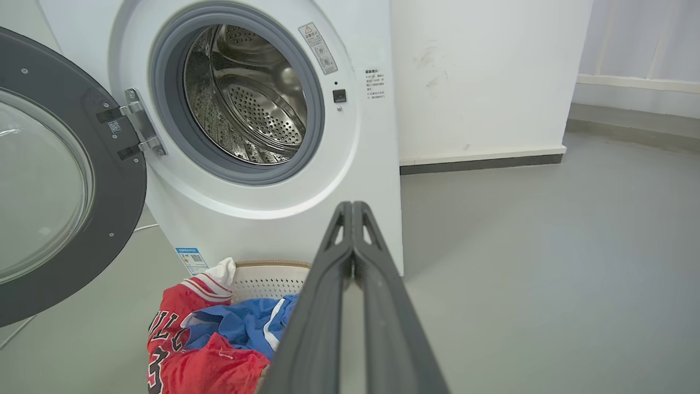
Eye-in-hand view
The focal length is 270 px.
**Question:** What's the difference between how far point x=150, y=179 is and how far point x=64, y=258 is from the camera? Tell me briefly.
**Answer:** Close to 15.1cm.

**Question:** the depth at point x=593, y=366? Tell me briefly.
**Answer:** Estimated at 47.3cm.

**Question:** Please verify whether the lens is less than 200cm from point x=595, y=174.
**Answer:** Yes.

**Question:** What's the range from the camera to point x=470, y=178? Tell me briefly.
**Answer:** Close to 108.7cm.

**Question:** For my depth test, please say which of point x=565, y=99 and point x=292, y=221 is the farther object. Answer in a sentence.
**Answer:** Point x=565, y=99 is deeper.

